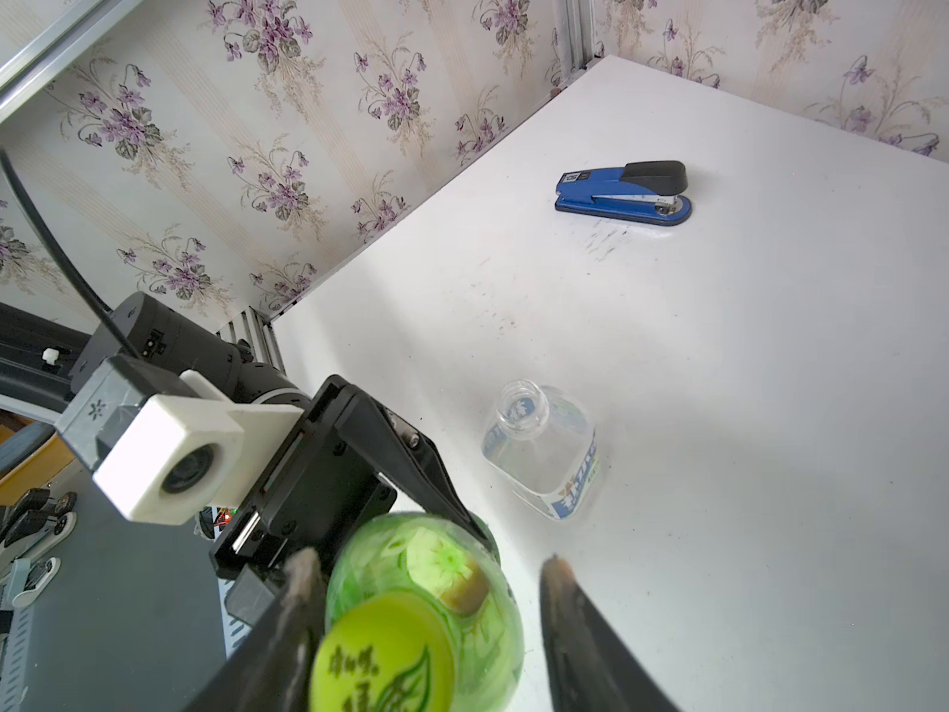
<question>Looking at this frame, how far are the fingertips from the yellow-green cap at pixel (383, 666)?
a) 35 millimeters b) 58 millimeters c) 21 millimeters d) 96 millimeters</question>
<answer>c</answer>
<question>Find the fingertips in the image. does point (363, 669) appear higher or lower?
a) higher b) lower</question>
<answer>b</answer>
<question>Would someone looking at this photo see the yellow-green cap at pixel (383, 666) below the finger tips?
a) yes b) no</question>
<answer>a</answer>
